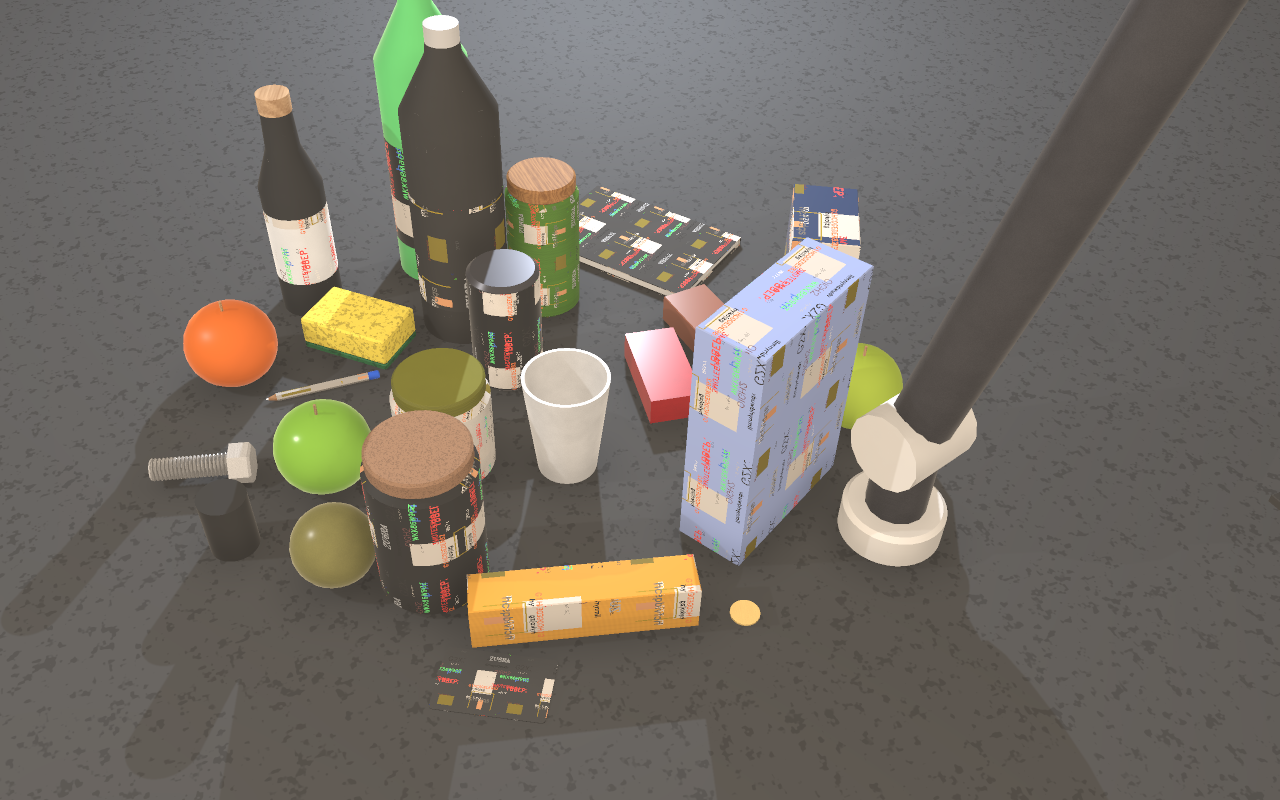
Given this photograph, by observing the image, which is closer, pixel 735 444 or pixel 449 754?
pixel 449 754

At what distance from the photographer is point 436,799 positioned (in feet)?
2.51

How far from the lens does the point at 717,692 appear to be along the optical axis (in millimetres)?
835

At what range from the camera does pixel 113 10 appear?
5.461 feet

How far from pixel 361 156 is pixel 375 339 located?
0.40 metres

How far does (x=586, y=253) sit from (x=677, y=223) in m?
0.12

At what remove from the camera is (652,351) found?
1080 millimetres

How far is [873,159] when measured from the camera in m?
1.41

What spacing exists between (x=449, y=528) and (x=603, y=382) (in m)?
0.21

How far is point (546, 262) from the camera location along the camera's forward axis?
3.625 feet

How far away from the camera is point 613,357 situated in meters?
1.11

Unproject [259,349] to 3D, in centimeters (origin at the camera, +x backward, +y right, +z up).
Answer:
(-103.1, -34.6, 4.6)

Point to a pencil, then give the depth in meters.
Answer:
(325, 386), 1.062 meters

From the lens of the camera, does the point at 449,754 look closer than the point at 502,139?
Yes

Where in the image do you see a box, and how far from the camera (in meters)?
[583, 600], 0.839 meters

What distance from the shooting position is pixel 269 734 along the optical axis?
2.620 ft

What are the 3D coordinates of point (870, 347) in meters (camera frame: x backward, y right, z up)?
(-1.023, 0.208, 0.047)

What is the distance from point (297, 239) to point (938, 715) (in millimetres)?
715

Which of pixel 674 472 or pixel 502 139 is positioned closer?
pixel 674 472
